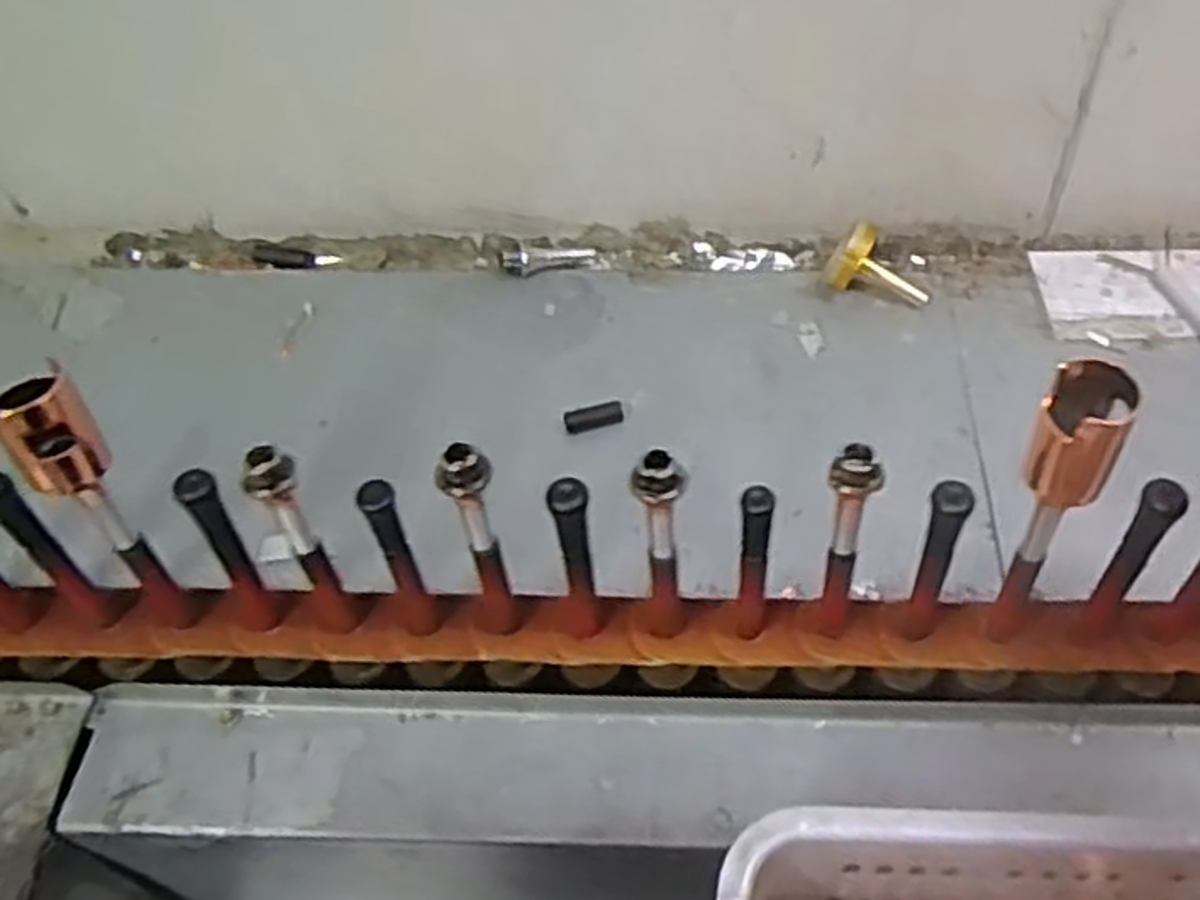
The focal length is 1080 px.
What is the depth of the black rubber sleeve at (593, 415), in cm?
81.4
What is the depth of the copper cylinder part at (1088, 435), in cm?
53.2
